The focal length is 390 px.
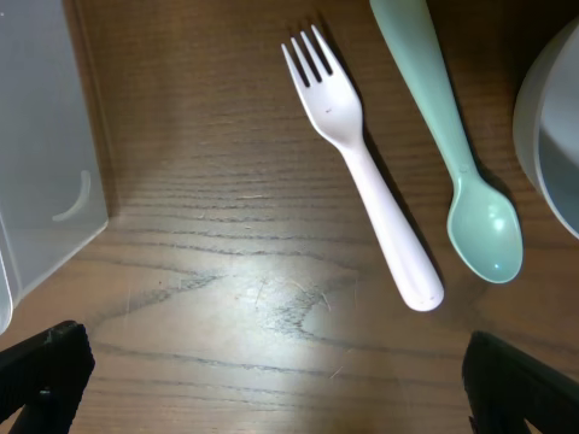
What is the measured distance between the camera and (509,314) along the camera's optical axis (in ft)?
0.739

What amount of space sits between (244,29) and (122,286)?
0.544 feet

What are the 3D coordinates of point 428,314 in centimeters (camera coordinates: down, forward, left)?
(5.6, 22.9, -8.0)

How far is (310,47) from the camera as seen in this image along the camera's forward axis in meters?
0.186

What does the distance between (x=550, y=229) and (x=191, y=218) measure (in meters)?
0.193

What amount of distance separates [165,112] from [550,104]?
189 millimetres

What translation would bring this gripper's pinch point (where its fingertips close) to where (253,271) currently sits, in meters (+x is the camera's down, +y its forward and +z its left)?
(-0.002, 0.135, 0.016)

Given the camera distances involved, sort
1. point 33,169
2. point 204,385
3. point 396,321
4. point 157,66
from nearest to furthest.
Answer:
point 33,169 → point 157,66 → point 396,321 → point 204,385

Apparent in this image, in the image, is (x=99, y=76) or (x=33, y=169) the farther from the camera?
(x=99, y=76)

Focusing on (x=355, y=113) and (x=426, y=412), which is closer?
(x=355, y=113)

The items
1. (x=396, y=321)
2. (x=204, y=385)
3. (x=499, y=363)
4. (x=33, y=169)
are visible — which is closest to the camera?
(x=499, y=363)

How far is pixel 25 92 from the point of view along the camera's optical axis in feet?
0.570

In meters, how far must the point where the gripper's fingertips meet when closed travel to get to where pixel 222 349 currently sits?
0.166

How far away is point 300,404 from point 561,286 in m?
0.169

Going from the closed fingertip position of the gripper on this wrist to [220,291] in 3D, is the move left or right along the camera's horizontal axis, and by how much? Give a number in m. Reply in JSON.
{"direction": "left", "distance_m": 0.038}

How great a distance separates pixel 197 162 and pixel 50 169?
0.072 metres

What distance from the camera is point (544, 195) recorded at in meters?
0.159

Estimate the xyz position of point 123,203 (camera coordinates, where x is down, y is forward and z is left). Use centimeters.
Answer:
(-0.8, 22.2, 9.6)

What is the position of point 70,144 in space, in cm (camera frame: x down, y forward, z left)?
(-3.8, 19.9, 11.5)

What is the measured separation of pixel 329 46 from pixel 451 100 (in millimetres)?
63

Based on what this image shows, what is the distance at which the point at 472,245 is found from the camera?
8.06 inches

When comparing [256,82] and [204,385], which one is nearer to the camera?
[256,82]

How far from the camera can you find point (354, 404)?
25.3cm

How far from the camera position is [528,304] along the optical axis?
0.223 m

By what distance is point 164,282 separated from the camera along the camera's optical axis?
23.7cm

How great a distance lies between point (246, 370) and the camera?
25.2cm

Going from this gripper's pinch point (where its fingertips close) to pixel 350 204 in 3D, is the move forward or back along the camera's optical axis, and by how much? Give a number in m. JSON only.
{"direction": "forward", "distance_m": 0.118}
